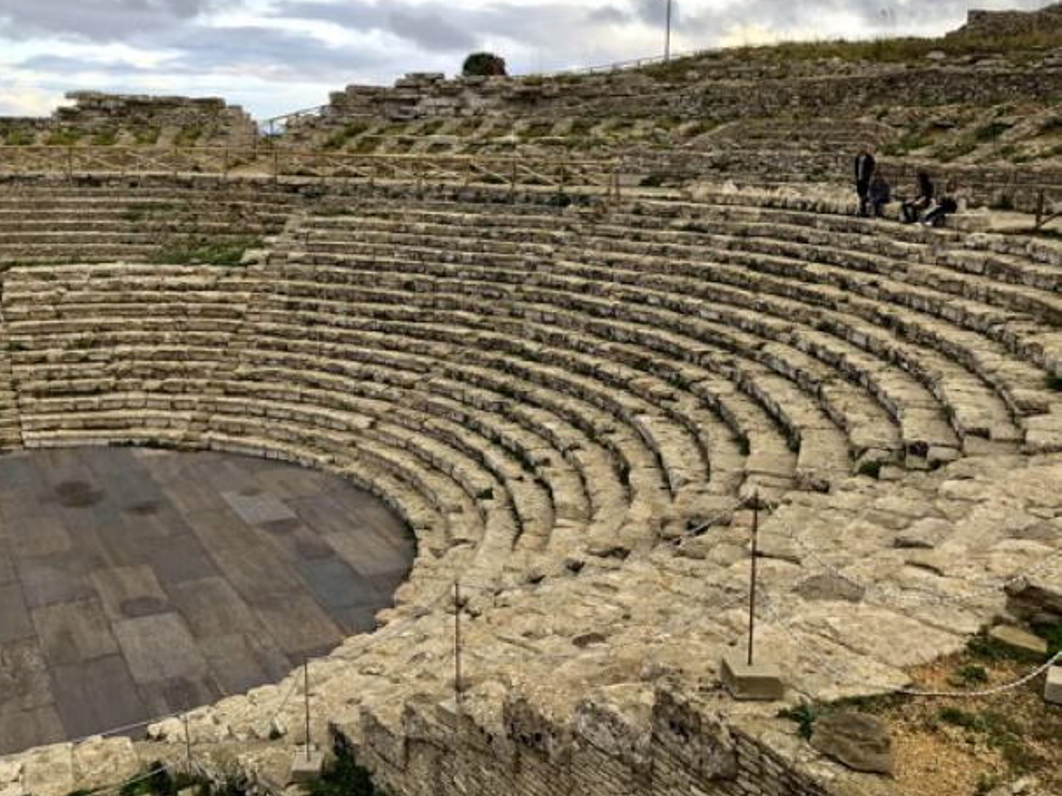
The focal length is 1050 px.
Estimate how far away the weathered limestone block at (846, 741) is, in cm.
425.0
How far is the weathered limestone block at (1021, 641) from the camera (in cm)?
527.3
